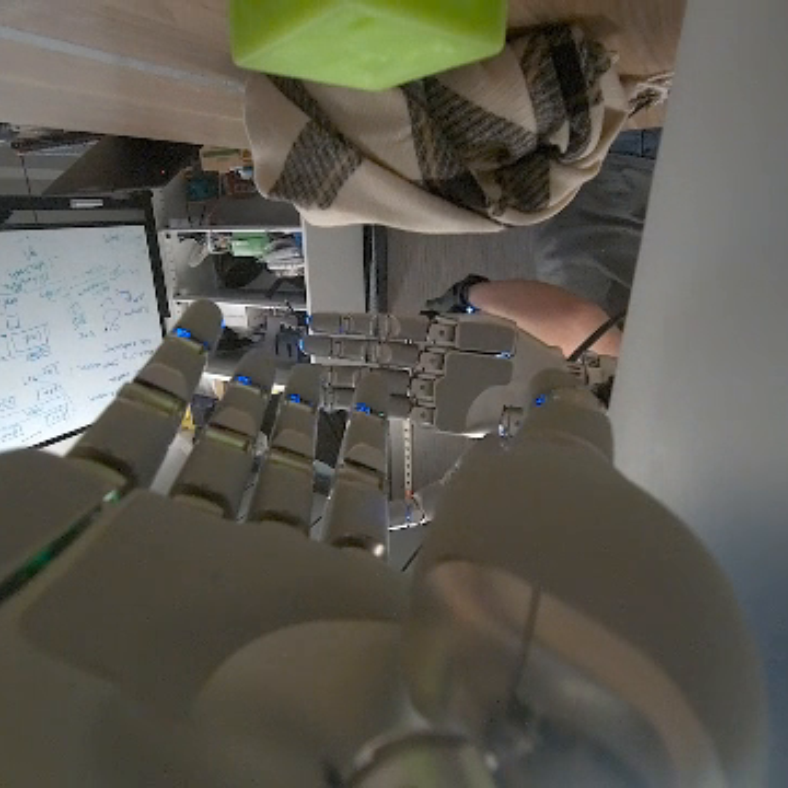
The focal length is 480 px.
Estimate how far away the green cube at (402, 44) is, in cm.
12.7
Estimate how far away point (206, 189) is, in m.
1.97
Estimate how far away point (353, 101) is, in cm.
29.7
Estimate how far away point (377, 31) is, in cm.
11.7
